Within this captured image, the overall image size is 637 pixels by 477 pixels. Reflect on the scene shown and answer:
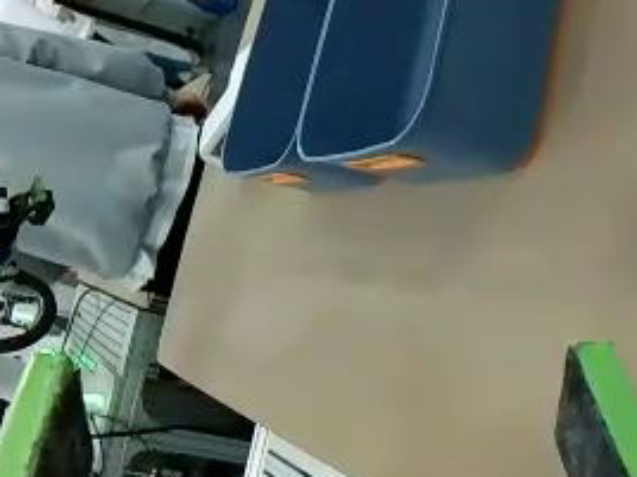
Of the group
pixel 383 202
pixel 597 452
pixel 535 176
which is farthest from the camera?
pixel 383 202

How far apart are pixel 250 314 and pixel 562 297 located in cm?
50.8

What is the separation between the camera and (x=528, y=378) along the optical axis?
1.686 feet

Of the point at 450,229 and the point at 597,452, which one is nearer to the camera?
the point at 597,452

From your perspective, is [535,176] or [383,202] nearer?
[535,176]

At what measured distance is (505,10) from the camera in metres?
0.540

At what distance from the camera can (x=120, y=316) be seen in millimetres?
2328

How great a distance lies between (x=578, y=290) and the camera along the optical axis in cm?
49.2

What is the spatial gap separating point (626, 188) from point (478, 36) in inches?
5.42

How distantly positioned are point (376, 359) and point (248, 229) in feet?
1.291

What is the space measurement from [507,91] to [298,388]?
375 mm

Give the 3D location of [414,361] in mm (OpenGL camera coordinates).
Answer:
(70, -92, -633)

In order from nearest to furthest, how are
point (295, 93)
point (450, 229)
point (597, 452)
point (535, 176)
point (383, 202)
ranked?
point (597, 452) → point (535, 176) → point (450, 229) → point (383, 202) → point (295, 93)

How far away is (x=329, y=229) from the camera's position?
32.76 inches

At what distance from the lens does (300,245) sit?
885 millimetres

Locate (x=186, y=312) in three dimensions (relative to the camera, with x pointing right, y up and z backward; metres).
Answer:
(-0.182, -0.103, -1.184)

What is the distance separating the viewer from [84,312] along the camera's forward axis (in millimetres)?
2836

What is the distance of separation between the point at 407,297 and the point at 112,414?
1.647m

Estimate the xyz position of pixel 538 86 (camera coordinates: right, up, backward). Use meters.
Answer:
(0.147, 0.101, -0.560)

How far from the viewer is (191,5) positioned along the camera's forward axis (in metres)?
5.297

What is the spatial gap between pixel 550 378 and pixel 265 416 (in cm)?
41.5

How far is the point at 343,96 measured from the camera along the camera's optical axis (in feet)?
2.309

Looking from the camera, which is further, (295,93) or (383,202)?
(295,93)
